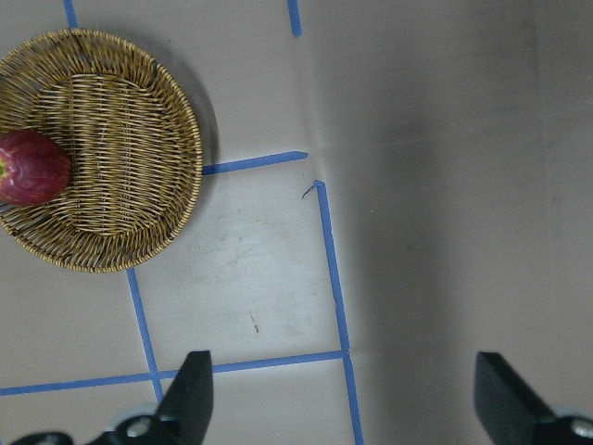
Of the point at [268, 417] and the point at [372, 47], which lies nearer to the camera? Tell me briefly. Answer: That's the point at [372, 47].
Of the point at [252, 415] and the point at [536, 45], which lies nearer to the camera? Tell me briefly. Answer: That's the point at [536, 45].
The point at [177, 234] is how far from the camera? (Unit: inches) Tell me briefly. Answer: 18.2 inches.
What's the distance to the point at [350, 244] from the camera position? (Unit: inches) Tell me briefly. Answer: That's 19.2 inches.
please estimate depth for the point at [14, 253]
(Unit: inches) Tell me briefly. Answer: Its depth is about 20.2 inches.
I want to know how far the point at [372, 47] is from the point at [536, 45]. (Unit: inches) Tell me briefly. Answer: Somewhere around 6.4 inches.
